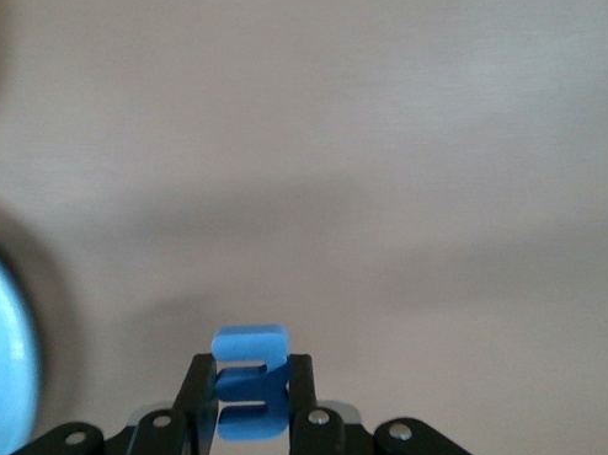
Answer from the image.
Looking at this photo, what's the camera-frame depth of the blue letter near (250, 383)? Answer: About 144 mm.
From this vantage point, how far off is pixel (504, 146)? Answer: About 254 mm.
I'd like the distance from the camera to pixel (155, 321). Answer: About 277 mm.
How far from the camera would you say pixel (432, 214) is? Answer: About 261 mm.
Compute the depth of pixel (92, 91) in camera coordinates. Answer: About 259 mm.
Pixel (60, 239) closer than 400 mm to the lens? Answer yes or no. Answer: Yes.
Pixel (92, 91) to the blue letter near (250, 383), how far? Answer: About 197 mm.
